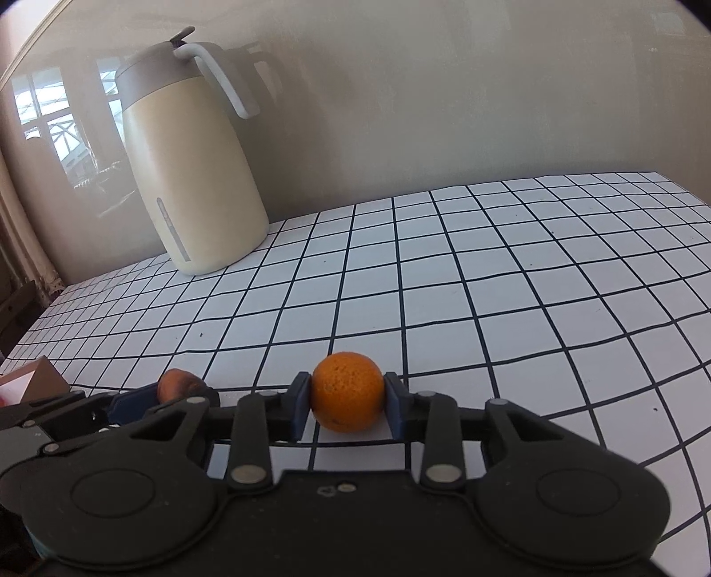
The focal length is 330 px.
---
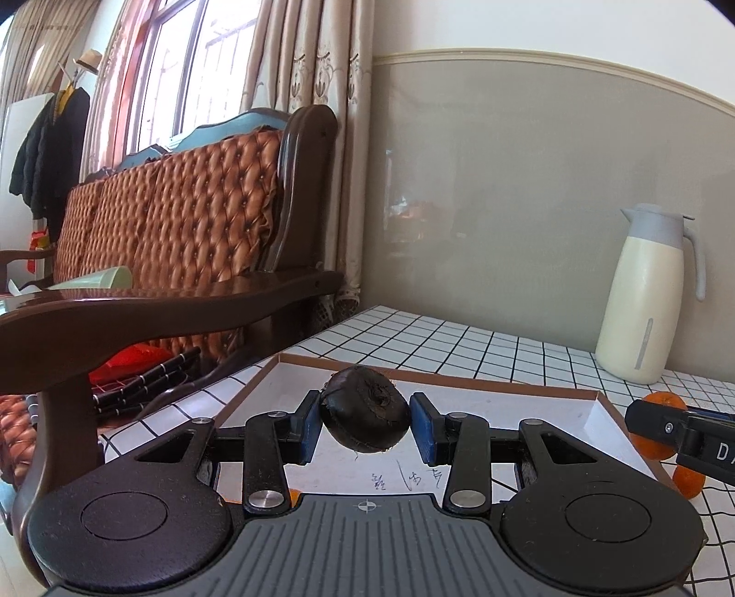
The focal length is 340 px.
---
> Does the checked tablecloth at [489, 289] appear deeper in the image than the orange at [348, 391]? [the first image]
Yes
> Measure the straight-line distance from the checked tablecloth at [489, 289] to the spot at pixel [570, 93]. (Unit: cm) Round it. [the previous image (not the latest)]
34
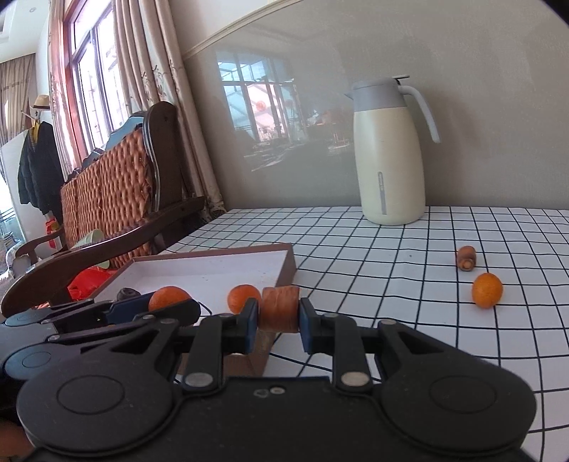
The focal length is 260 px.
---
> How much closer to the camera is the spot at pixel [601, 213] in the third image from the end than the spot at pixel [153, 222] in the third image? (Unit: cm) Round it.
40
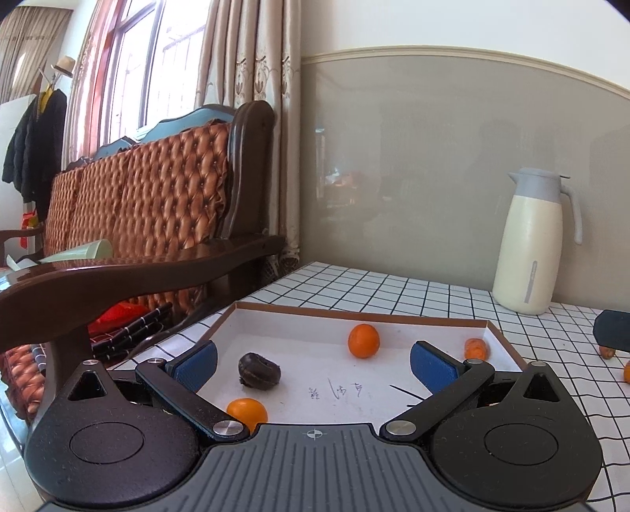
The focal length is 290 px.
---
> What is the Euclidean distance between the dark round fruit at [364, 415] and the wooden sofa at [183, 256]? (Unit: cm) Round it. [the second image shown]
67
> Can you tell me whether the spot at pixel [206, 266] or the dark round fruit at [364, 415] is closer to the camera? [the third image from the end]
dark round fruit at [364, 415]
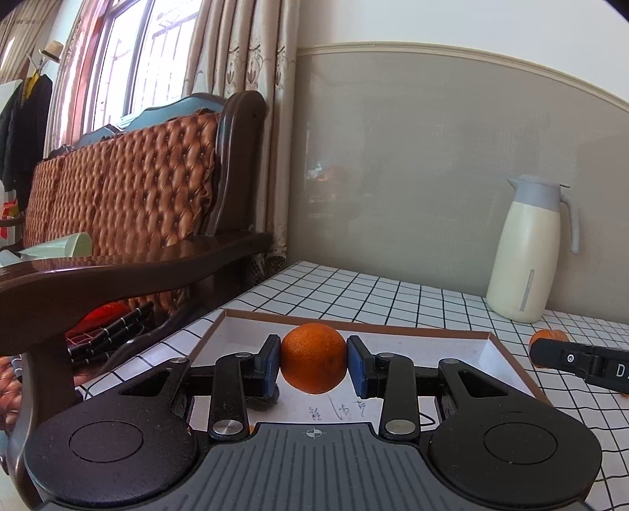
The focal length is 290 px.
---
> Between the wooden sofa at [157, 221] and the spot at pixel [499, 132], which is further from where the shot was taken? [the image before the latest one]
wooden sofa at [157, 221]
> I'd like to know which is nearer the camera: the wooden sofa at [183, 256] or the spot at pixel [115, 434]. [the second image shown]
spot at pixel [115, 434]
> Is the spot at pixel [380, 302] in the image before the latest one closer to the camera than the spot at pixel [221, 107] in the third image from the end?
Yes
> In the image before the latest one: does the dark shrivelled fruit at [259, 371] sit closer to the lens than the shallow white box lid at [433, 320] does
Yes
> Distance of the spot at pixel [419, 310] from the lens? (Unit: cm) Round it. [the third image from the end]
26
